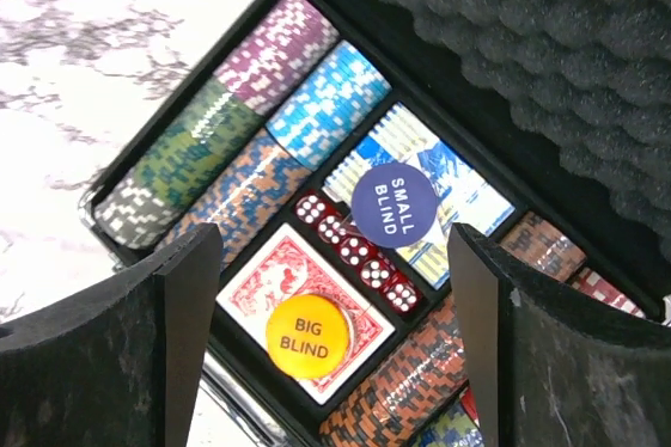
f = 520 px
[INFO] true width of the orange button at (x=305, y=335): 2.0 in
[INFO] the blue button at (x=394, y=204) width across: 1.9 in
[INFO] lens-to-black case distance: 6.9 in
